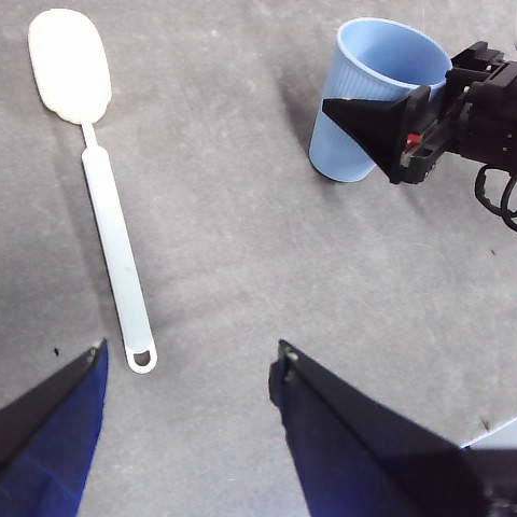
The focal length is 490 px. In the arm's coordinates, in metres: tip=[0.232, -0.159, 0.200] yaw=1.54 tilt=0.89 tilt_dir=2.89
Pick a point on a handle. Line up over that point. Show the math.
Handle: pixel (137, 336)
Going straight down, the gripper lands at: (111, 454)
Offset right in the picture ≈ 0.010 m
Offset up in the picture ≈ 0.069 m
Picture right, in the arm's axes = (cos(yaw), sin(yaw)) = (cos(1.54), sin(1.54)) = (0.031, 1.000)
Picture up, in the arm's axes = (-sin(yaw), cos(yaw)) = (-1.000, 0.031)
Move = offset right · picture right + offset up · picture up = 0.010 · (0.031, 1.000) + 0.069 · (-1.000, 0.031) = (-0.069, 0.012) m
New position = tip + move = (0.232, -0.159) + (-0.069, 0.012) = (0.163, -0.147) m
Distance to move = √((-0.069)² + 0.012²) = 0.070 m
Lined up before moving (within 0.02 m)? 0.070 ≥ 0.02, so no
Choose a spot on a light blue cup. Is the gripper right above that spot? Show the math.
Light blue cup: pixel (383, 58)
Going straight down, the gripper lands at: (111, 454)
Offset right in the picture ≈ 0.183 m
Offset up in the picture ≈ 0.287 m
Picture right, in the arm's axes = (cos(yaw), sin(yaw)) = (cos(1.54), sin(1.54)) = (0.031, 1.000)
Picture up, in the arm's axes = (-sin(yaw), cos(yaw)) = (-1.000, 0.031)
Move = offset right · picture right + offset up · picture up = 0.183 · (0.031, 1.000) + 0.287 · (-1.000, 0.031) = (-0.281, 0.192) m
New position = tip + move = (0.232, -0.159) + (-0.281, 0.192) = (-0.049, 0.033) m
Distance to move = √((-0.281)² + 0.192²) = 0.340 m
Lined up (within 0.02 m)? 0.340 ≥ 0.02, so no
